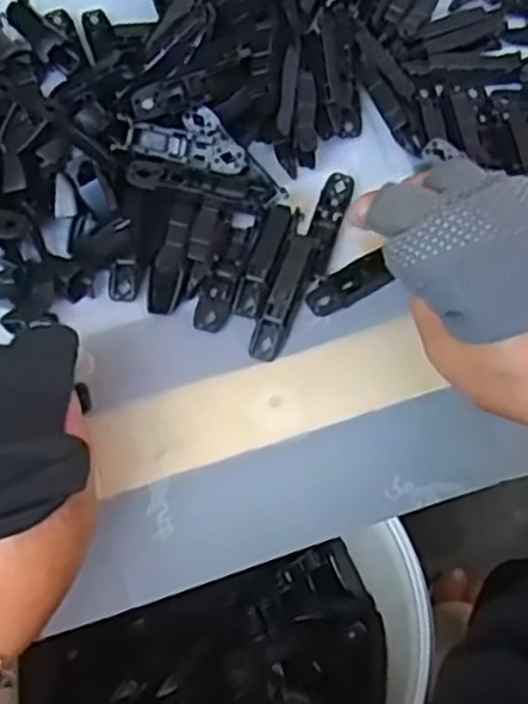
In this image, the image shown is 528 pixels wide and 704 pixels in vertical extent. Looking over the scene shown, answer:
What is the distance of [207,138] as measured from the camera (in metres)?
0.401

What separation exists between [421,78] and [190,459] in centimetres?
24.4

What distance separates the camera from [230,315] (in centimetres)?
38.2

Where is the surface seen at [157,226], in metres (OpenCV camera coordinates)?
(-0.050, -0.059, 0.388)

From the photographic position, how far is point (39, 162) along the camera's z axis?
395 mm

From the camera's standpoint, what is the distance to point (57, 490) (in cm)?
28.4

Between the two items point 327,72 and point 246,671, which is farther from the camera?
point 246,671

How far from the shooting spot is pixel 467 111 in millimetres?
421

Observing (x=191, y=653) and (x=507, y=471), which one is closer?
(x=507, y=471)

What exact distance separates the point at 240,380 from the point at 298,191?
109mm

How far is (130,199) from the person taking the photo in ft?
1.299

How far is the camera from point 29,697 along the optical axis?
587mm

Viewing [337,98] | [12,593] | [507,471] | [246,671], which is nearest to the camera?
[12,593]

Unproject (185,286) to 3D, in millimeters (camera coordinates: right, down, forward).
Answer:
(-36, -31, 380)

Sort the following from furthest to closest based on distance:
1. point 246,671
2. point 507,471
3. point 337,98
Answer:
point 246,671
point 337,98
point 507,471

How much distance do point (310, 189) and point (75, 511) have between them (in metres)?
0.200

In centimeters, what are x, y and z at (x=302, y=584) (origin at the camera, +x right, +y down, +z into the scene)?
(3.0, 18.0, 64.0)

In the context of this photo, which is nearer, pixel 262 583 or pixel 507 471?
pixel 507 471

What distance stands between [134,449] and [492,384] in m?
0.153

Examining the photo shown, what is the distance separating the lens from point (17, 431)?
0.279 m

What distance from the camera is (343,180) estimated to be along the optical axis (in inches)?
16.25

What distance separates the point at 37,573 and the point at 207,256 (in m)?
0.165

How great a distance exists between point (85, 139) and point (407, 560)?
13.17 inches
